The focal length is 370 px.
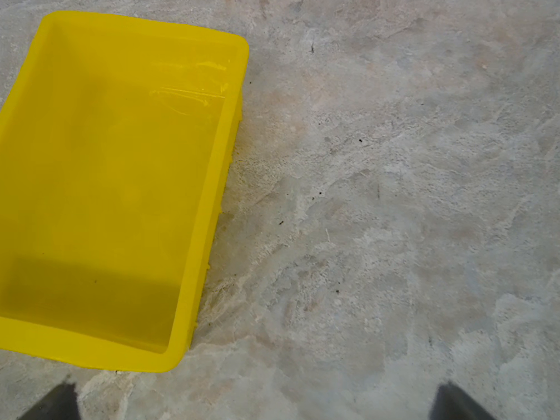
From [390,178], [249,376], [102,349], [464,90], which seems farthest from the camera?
[464,90]

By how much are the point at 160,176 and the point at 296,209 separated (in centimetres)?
12.8

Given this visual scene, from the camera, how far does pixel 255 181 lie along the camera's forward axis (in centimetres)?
34.4

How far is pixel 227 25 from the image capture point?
1.324 feet

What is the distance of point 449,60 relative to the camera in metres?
0.398

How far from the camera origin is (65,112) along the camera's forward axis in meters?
0.335

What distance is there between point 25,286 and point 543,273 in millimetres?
432

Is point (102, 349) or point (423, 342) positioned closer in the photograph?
point (102, 349)

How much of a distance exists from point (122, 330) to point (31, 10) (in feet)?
1.167

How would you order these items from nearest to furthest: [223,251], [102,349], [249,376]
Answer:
1. [102,349]
2. [249,376]
3. [223,251]

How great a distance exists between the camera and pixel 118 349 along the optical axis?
223 mm

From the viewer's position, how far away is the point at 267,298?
311mm

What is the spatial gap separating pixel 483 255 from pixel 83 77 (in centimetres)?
39.9

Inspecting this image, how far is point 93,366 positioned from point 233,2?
0.369 m

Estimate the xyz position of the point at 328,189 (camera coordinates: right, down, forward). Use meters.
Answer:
(0.043, -0.018, 0.344)

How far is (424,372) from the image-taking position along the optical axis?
0.981ft

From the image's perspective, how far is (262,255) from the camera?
0.322m

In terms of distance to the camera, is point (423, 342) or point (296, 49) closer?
point (423, 342)

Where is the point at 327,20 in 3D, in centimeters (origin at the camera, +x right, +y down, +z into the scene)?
(5.2, -19.9, 41.0)

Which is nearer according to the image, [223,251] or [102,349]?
[102,349]

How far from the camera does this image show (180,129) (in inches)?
13.96

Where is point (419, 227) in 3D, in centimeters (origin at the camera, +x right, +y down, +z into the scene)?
(12.1, 1.4, 33.7)

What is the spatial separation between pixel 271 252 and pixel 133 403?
14.9 cm
